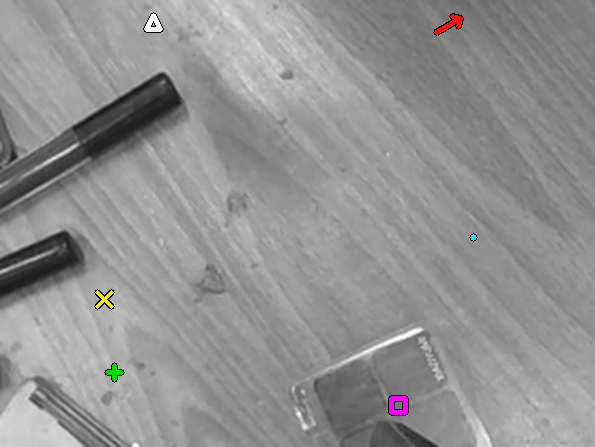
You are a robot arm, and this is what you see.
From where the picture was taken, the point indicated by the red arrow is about 30.4 cm away.
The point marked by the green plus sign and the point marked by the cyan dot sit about 13.1 cm from each other.
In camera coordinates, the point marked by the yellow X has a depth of 29.8 cm.
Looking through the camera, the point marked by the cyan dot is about 28.9 cm away.
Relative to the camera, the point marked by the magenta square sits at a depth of 27.5 cm.
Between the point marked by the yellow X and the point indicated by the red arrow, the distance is 15.6 cm.
